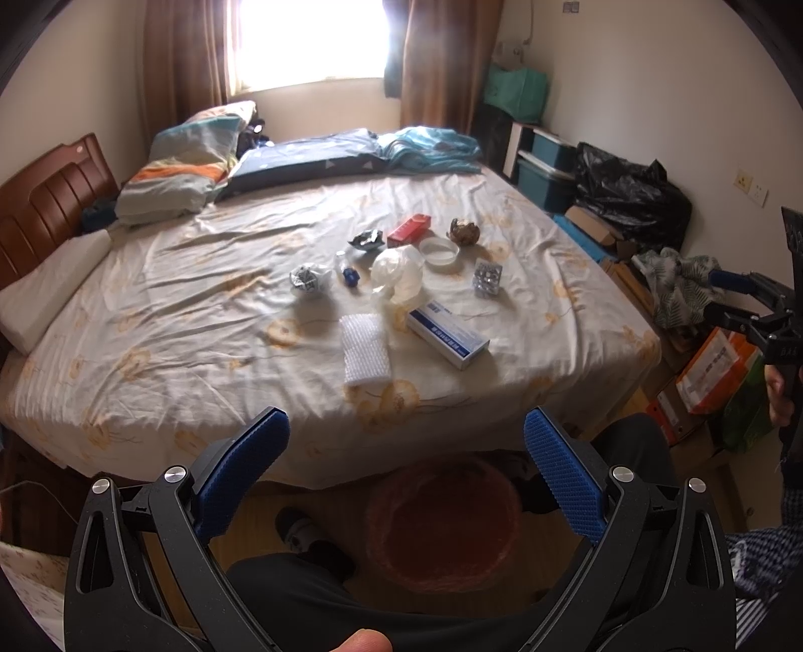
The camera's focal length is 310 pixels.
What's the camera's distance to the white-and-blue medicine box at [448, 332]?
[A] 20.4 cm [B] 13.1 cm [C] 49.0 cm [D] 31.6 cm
C
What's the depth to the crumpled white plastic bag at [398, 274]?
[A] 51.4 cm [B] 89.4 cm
A
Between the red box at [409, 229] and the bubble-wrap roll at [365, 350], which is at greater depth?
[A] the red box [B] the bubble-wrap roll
A
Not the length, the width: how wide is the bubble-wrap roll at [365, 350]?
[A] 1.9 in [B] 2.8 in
B
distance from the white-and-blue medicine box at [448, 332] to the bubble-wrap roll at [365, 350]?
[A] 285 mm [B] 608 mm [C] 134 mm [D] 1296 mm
C
